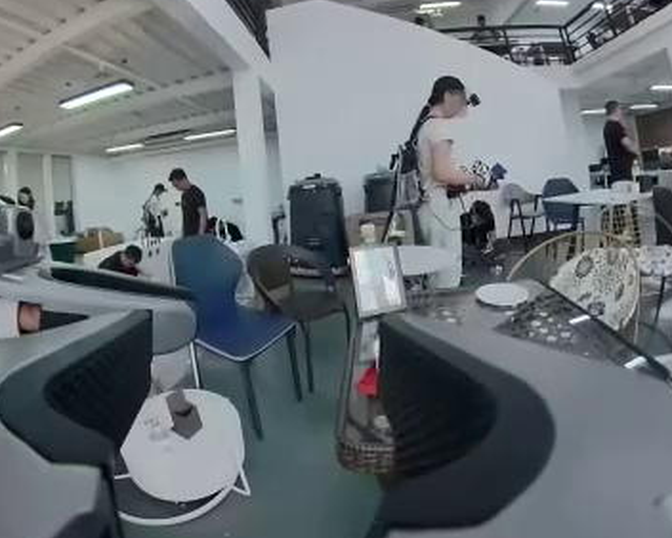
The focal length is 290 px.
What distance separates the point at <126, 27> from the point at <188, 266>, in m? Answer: It comes to 2.170 m.
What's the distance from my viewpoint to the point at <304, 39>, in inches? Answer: Close to 114.3 in.
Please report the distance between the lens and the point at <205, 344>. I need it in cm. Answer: It's roughly 115.0 cm from the lens.
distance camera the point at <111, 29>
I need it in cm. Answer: The point at <111, 29> sits about 132.3 cm away.
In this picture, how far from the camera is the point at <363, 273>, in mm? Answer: The camera is 870 mm from the point at <363, 273>.
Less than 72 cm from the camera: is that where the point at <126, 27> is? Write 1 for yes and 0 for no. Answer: 0
